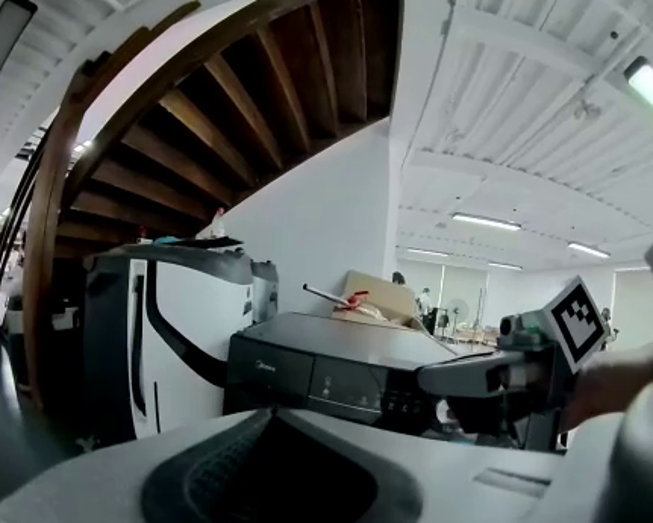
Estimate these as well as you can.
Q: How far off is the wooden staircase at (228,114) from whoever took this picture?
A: Roughly 122.1 cm from the viewpoint.
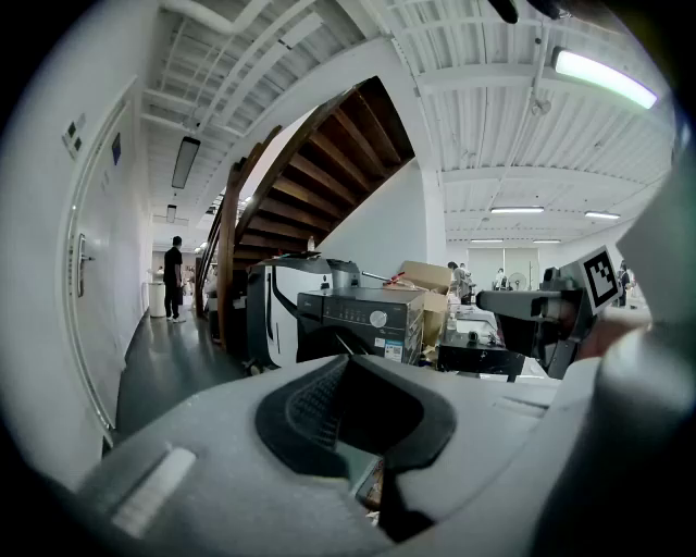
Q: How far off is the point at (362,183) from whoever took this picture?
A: Roughly 194.2 cm from the viewpoint.
